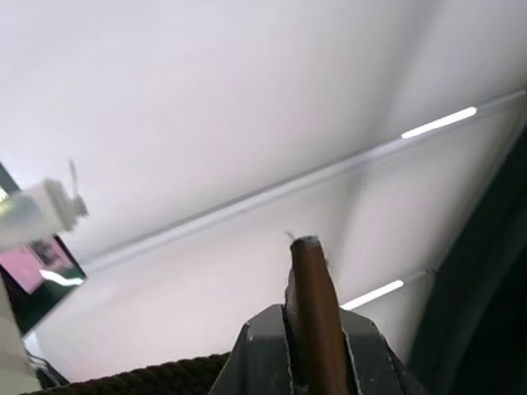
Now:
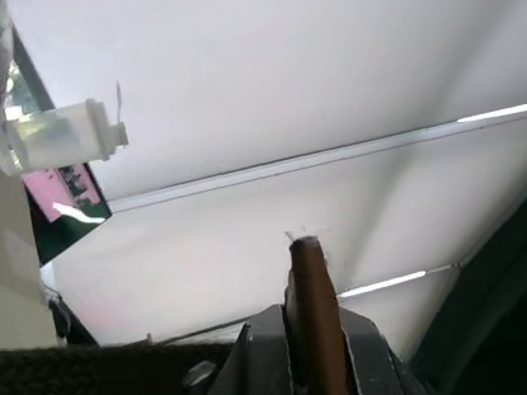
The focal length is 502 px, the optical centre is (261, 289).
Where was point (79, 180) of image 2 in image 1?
[50, 250]
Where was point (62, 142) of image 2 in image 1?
[27, 220]
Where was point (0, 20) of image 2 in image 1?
out of view
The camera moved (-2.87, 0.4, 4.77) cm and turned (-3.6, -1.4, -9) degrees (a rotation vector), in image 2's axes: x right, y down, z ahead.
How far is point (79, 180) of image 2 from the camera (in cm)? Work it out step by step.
Same point in image 1: (50, 250)
Lens distortion: small
Corrected for the turn = (50, 250) rotated by (3.6, 1.4, 9) degrees = (74, 187)
Parallax in y = 187 - 180 = 7 px, too small to triangulate
Estimated depth ≈ 110.7 cm
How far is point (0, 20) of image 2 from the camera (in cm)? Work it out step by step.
Same point in image 1: out of view, so can't triangulate
Estimated depth ≈ 48.3 cm
